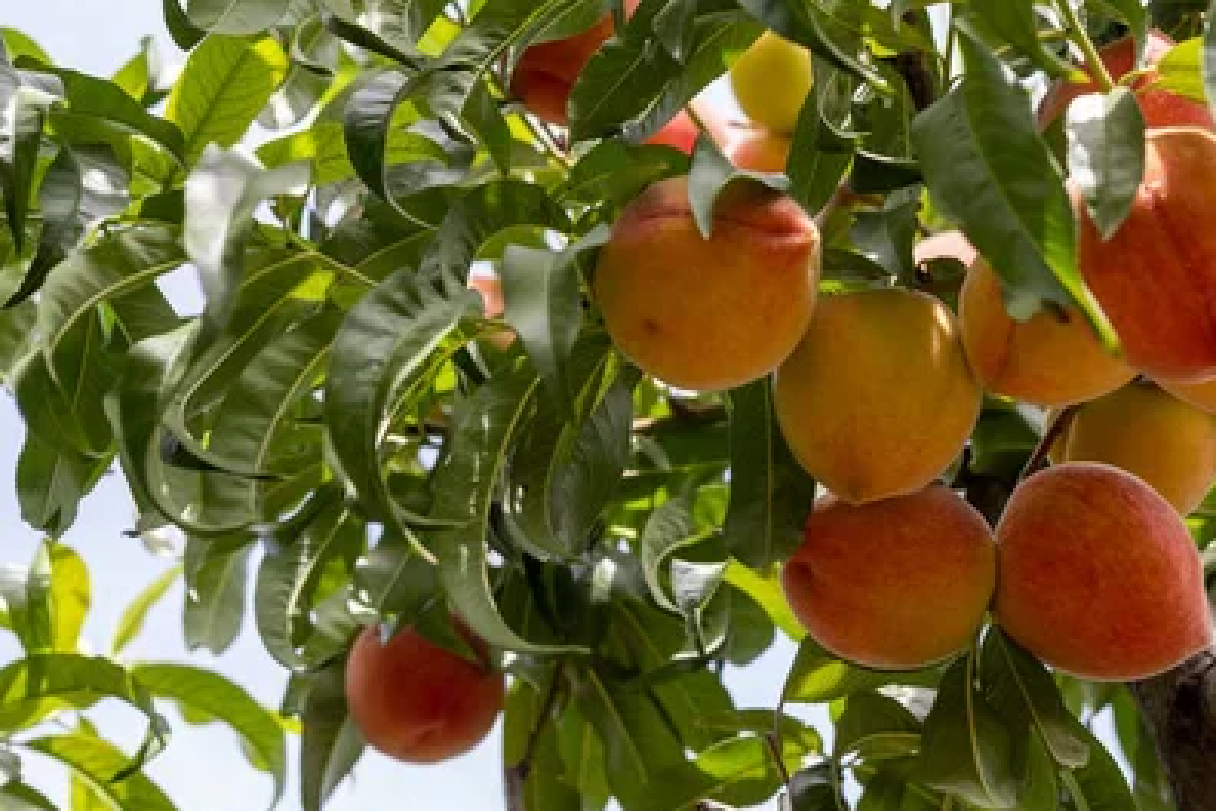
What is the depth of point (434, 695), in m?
2.43
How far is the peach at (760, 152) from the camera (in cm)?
237.3
